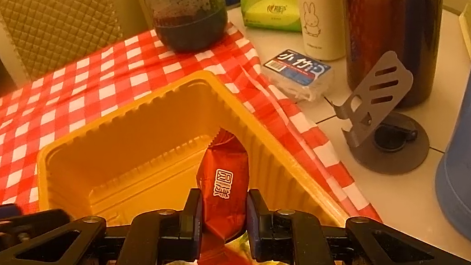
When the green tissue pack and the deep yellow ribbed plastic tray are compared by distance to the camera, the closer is the deep yellow ribbed plastic tray.
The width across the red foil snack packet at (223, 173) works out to two centimetres.
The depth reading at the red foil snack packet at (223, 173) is fourteen centimetres.
